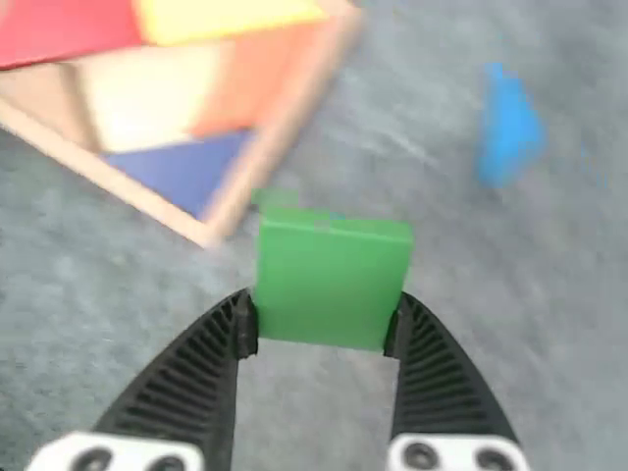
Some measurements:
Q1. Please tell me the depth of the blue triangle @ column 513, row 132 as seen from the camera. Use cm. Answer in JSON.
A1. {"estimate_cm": 20.0}

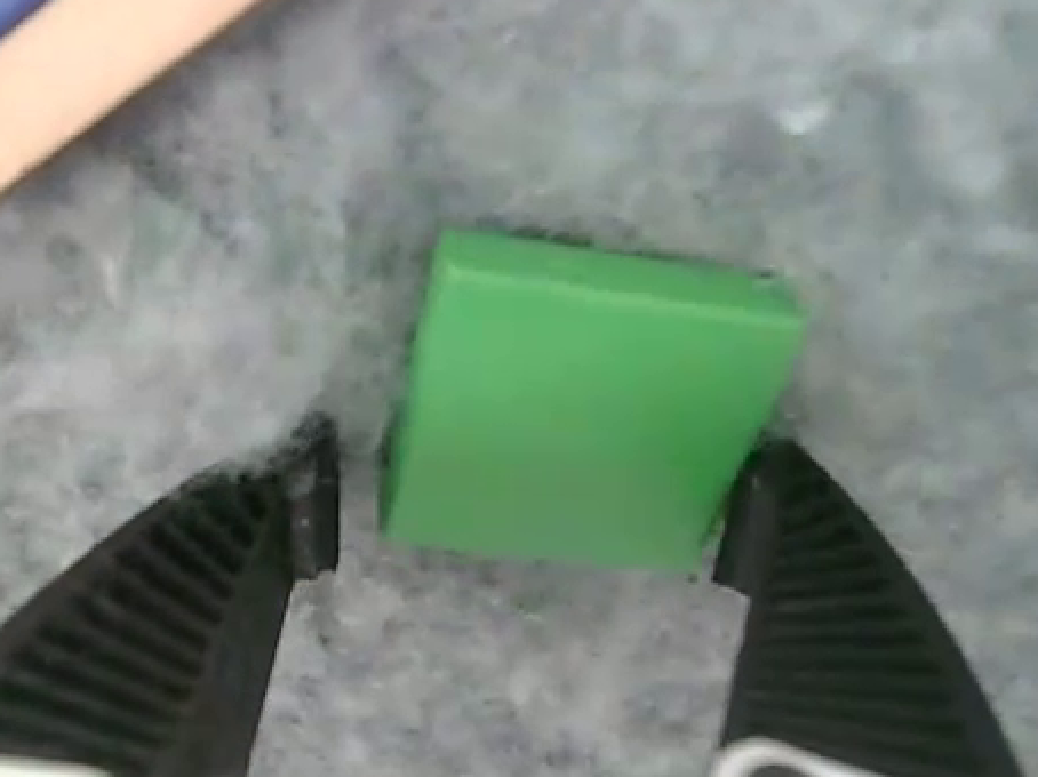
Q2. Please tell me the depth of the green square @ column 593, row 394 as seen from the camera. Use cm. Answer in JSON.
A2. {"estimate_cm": 10.1}

